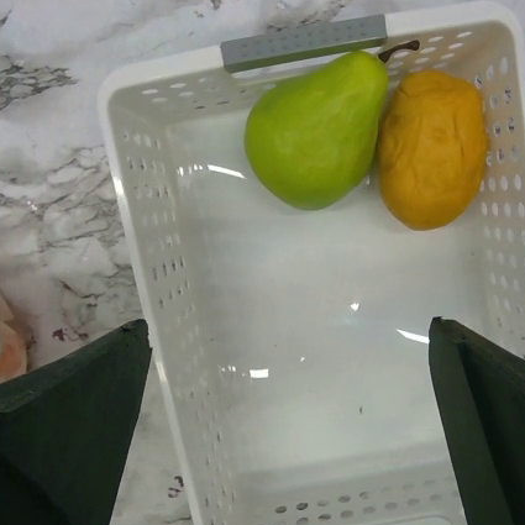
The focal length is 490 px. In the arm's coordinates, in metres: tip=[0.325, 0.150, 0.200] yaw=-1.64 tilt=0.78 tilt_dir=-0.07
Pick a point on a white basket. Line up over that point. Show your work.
White basket: pixel (288, 315)
Where the gripper would land: (302, 273)
Gap right in the image ≈ -0.010 m
Gap up in the image ≈ -0.029 m
Image right, in the arm's axes = (cos(yaw), sin(yaw)) = (cos(-1.64), sin(-1.64)) = (-0.069, -0.998)
Image up, in the arm's axes = (-sin(yaw), cos(yaw)) = (0.998, -0.069)
Move = gap right * image right + gap up * image up = -0.010 * (-0.069, -0.998) + (-0.029) * (0.998, -0.069) = (-0.028, 0.012) m
New position = tip + move = (0.325, 0.150) + (-0.028, 0.012) = (0.297, 0.162) m
Length of the move = sqrt((-0.028)^2 + 0.012^2) = 0.030 m
Lined up already (within 0.02 m)? 0.030 >= 0.02, so no
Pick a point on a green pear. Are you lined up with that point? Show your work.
Green pear: pixel (313, 126)
Where the gripper would land: (302, 273)
Gap right in the image ≈ 0.008 m
Gap up in the image ≈ 0.084 m
Image right, in the arm's axes = (cos(yaw), sin(yaw)) = (cos(-1.64), sin(-1.64)) = (-0.069, -0.998)
Image up, in the arm's axes = (-sin(yaw), cos(yaw)) = (0.998, -0.069)
Move = gap right * image right + gap up * image up = 0.008 * (-0.069, -0.998) + 0.084 * (0.998, -0.069) = (0.083, -0.014) m
New position = tip + move = (0.325, 0.150) + (0.083, -0.014) = (0.408, 0.136) m
Length of the move = sqrt(0.083^2 + (-0.014)^2) = 0.084 m
Lined up (within 0.02 m)? 0.084 >= 0.02, so no
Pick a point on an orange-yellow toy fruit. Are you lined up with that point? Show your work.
Orange-yellow toy fruit: pixel (431, 136)
Where the gripper would land: (302, 273)
Gap right in the image ≈ 0.072 m
Gap up in the image ≈ 0.079 m
Image right, in the arm's axes = (cos(yaw), sin(yaw)) = (cos(-1.64), sin(-1.64)) = (-0.069, -0.998)
Image up, in the arm's axes = (-sin(yaw), cos(yaw)) = (0.998, -0.069)
Move = gap right * image right + gap up * image up = 0.072 * (-0.069, -0.998) + 0.079 * (0.998, -0.069) = (0.074, -0.077) m
New position = tip + move = (0.325, 0.150) + (0.074, -0.077) = (0.399, 0.073) m
Length of the move = sqrt(0.074^2 + (-0.077)^2) = 0.107 m
Lined up (within 0.02 m)? 0.107 >= 0.02, so no
